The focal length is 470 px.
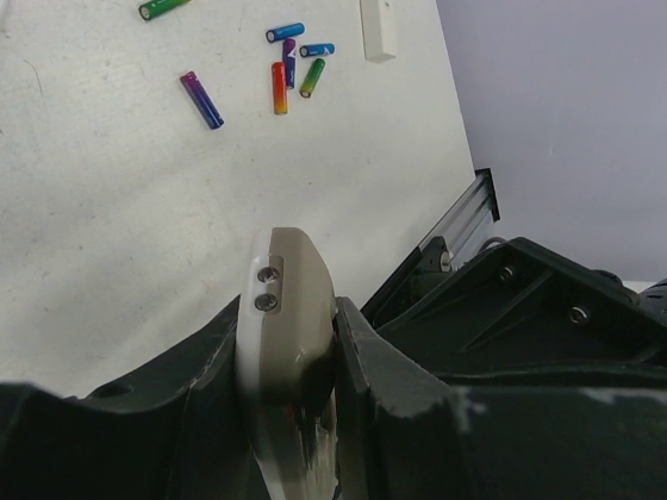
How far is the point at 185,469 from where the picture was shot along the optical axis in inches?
2.48

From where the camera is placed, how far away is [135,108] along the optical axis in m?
0.299

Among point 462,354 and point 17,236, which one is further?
point 17,236

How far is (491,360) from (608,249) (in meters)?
0.682

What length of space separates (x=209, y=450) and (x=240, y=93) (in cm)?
33.7

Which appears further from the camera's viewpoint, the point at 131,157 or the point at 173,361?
the point at 131,157

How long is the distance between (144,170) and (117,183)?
22 mm

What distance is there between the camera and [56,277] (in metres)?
0.260

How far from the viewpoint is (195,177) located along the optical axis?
0.336m

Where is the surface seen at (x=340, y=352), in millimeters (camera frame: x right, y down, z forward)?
(1, 22, 101)

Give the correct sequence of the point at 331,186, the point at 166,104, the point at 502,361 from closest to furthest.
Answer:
1. the point at 502,361
2. the point at 166,104
3. the point at 331,186

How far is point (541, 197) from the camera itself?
2.437 feet

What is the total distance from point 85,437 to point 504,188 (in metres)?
0.795

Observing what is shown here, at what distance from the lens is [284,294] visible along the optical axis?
10.6 centimetres

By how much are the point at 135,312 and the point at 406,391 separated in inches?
10.34

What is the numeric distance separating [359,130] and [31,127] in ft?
1.049

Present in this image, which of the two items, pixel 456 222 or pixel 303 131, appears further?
pixel 456 222

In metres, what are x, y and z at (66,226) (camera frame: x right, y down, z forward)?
(-0.156, -0.014, 0.264)

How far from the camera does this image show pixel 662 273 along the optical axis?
702 millimetres

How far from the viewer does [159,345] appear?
311mm

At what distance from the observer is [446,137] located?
66.3cm

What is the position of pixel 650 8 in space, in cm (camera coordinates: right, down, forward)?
(37.1, -28.2, 55.9)

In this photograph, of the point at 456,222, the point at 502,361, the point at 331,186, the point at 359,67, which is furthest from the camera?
the point at 456,222
